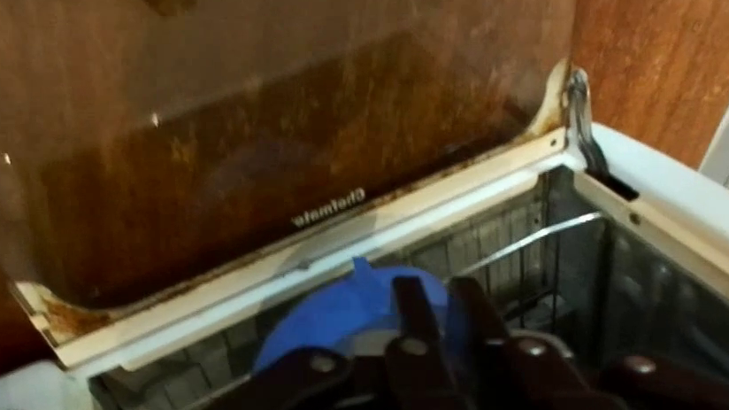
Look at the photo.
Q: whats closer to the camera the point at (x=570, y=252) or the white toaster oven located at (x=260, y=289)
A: Looks like the white toaster oven located at (x=260, y=289).
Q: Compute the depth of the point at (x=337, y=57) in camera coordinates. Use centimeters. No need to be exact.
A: Roughly 30 centimetres.
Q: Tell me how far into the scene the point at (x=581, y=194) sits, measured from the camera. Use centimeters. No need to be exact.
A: 35 centimetres from the camera.
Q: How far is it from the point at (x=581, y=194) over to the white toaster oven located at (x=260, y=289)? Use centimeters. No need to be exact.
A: Looks like 17 centimetres.
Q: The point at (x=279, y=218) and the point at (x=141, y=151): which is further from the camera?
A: The point at (x=279, y=218), by depth.
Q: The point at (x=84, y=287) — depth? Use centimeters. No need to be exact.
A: The camera is 29 centimetres from the point at (x=84, y=287).
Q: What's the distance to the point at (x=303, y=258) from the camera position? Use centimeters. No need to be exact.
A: Looks like 31 centimetres.
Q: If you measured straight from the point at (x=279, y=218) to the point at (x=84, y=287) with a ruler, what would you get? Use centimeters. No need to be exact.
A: It's about 10 centimetres.
